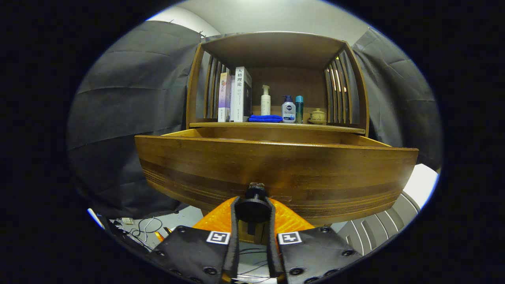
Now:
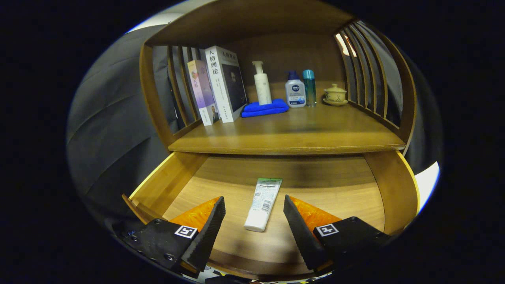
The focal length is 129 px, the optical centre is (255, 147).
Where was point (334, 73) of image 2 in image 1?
[319, 102]
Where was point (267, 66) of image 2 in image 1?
[271, 91]
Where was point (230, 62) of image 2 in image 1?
[248, 82]
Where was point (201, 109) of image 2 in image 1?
[220, 108]
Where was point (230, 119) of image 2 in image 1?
[240, 120]
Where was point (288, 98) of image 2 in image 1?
[283, 115]
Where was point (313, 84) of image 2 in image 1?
[302, 107]
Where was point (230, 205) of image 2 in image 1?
hidden
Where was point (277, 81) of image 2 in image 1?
[276, 105]
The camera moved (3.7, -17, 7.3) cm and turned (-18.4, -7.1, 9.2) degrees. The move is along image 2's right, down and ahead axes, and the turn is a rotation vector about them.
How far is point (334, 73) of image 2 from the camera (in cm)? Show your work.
Same point in image 1: (319, 102)
Lens distortion: too large to triangulate
Depth ≈ 34.2 cm
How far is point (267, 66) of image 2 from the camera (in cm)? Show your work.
Same point in image 1: (271, 91)
Lens distortion: too large to triangulate
Depth ≈ 40.5 cm
